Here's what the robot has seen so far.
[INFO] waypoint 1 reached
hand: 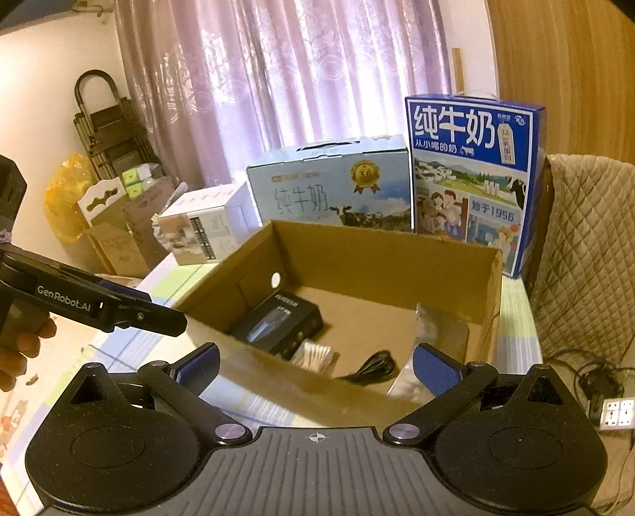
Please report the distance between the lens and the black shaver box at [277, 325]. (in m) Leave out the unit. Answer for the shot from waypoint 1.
0.388

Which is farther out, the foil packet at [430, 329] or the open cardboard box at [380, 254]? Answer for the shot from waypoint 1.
open cardboard box

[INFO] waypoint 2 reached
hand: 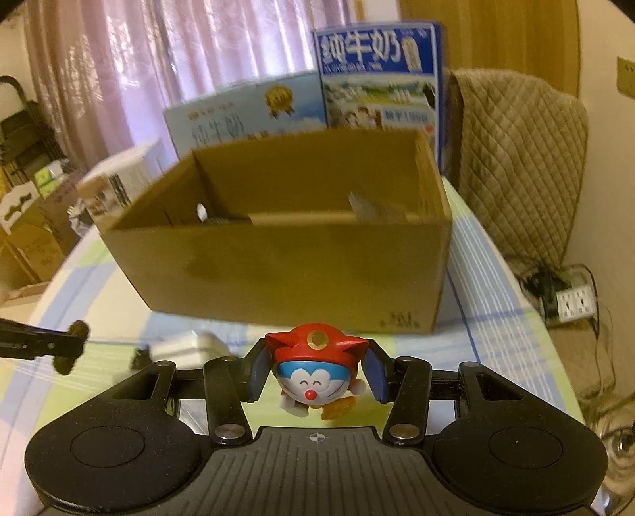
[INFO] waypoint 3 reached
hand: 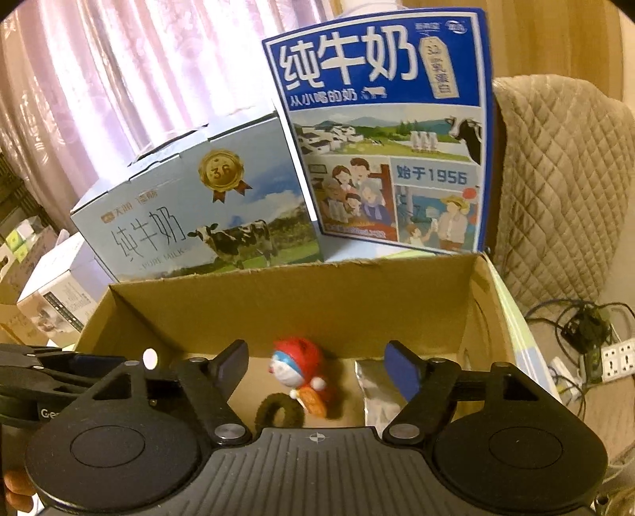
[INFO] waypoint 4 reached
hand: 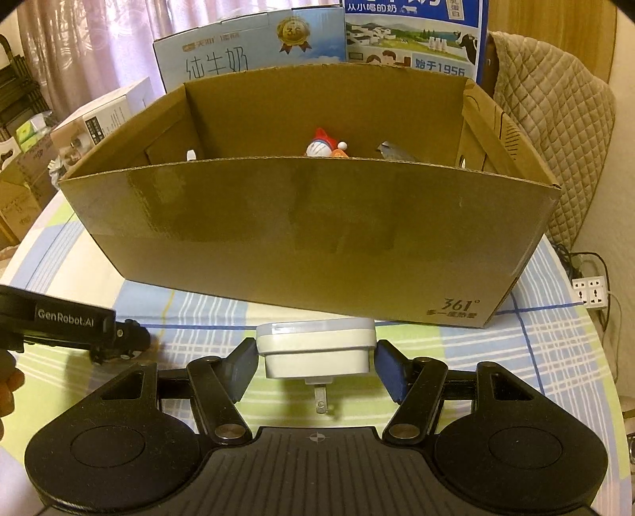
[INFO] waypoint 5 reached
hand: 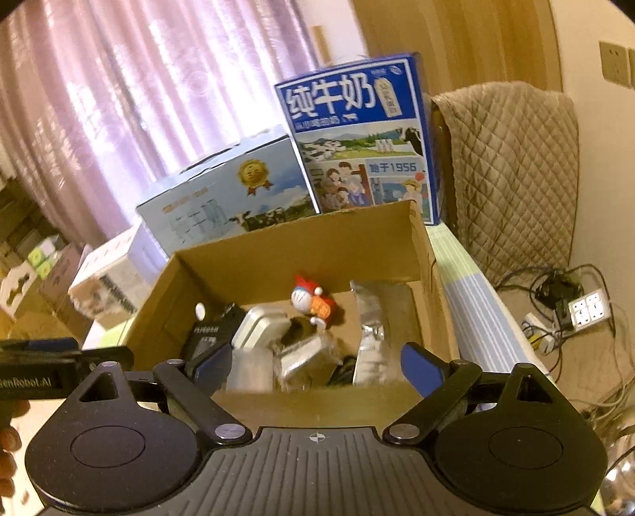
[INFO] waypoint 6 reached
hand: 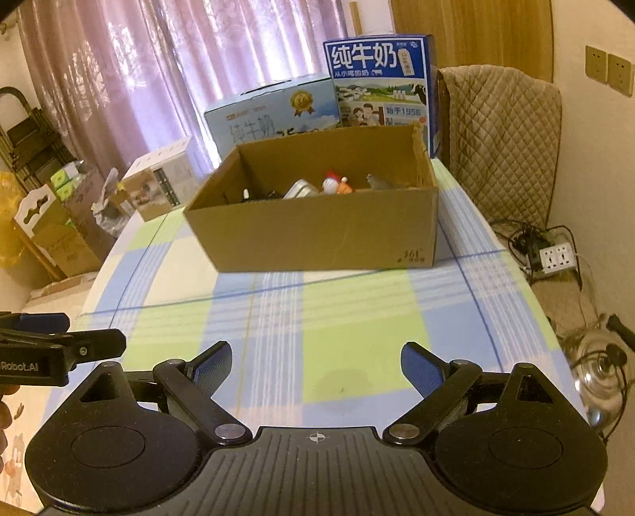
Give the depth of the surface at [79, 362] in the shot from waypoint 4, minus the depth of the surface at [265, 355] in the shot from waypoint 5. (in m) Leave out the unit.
-0.128

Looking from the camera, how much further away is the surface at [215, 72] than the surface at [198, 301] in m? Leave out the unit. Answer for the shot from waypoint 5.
0.597

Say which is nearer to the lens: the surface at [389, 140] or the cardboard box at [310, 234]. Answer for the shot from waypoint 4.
cardboard box at [310, 234]

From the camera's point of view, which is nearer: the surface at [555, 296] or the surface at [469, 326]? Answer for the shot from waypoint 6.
surface at [469, 326]

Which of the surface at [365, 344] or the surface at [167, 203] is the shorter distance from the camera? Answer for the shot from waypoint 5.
surface at [365, 344]

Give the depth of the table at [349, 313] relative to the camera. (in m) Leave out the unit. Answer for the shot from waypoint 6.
0.372

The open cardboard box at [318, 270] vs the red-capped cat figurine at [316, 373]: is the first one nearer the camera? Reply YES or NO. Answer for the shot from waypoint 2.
NO

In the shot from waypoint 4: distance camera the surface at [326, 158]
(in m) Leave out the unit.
0.118

